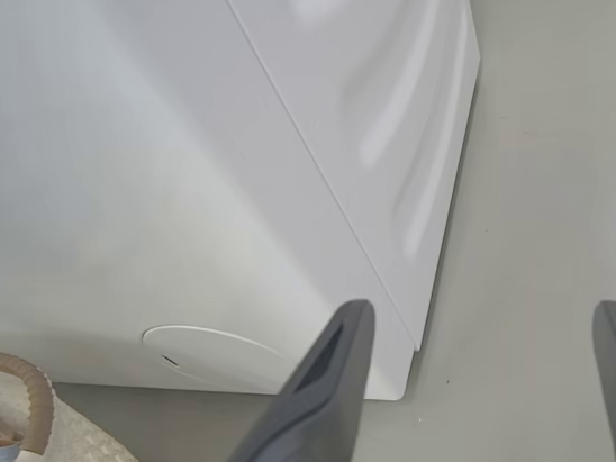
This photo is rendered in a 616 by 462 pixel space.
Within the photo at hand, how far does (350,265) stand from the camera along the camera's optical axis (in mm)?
308

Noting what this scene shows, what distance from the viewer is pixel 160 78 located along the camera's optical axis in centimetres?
19.5

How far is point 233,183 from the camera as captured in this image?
227 mm

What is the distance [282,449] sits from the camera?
75 millimetres

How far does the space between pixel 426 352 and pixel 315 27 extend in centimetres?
25.1

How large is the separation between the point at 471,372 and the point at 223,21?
28.7cm

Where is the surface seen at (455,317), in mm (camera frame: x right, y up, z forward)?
(113, -68, 423)

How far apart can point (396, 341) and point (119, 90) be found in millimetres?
232

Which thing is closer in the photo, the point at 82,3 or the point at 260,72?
the point at 82,3

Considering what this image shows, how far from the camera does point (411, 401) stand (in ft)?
1.30

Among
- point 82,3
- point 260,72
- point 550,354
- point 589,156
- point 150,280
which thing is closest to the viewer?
point 82,3

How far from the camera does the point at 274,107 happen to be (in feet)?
0.80

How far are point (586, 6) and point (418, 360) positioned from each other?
483mm

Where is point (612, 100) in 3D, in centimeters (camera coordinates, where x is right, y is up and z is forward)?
(29.5, 13.1, 49.6)

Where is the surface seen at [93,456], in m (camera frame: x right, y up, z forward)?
(-0.124, -0.136, 0.379)

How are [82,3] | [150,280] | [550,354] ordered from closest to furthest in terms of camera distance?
1. [82,3]
2. [150,280]
3. [550,354]

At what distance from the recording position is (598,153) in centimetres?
46.3

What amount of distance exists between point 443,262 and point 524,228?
75 mm

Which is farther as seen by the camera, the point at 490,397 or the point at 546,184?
the point at 546,184

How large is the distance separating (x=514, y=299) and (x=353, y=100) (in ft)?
0.68

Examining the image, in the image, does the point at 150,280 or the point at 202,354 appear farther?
the point at 202,354

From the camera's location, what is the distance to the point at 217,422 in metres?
0.46

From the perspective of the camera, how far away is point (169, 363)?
416 mm
